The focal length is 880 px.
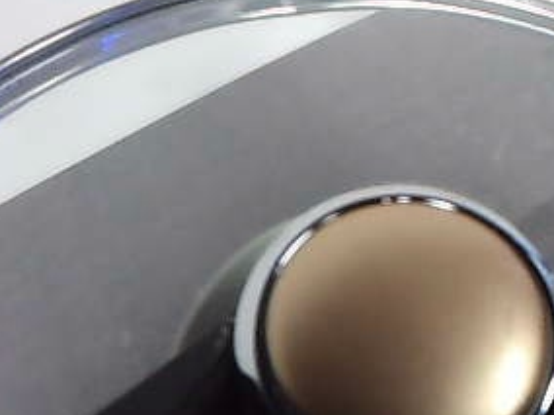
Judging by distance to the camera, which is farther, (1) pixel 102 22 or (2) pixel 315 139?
(2) pixel 315 139

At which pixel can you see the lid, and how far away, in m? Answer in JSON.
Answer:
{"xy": [59, 180], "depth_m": 0.807}

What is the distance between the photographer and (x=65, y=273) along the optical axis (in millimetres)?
746

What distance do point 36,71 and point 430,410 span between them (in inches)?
4.67

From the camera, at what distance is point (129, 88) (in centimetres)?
81.4

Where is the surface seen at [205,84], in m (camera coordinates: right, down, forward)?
(-0.062, -0.109, 0.793)

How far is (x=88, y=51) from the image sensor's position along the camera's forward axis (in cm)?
19.0

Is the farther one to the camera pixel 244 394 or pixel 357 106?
pixel 357 106

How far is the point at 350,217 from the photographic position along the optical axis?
4.49 inches

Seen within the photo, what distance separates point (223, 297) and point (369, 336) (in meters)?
0.066

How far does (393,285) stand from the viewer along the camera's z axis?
0.358ft

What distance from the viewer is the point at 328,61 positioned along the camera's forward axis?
29.15 inches

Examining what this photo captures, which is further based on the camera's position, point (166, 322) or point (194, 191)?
point (194, 191)

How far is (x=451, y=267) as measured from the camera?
10.9cm

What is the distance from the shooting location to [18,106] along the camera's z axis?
18.6cm

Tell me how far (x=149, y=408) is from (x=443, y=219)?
0.137 ft

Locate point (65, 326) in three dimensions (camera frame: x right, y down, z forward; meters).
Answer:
(-0.160, 0.090, 0.718)

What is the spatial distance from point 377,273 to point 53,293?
0.658m
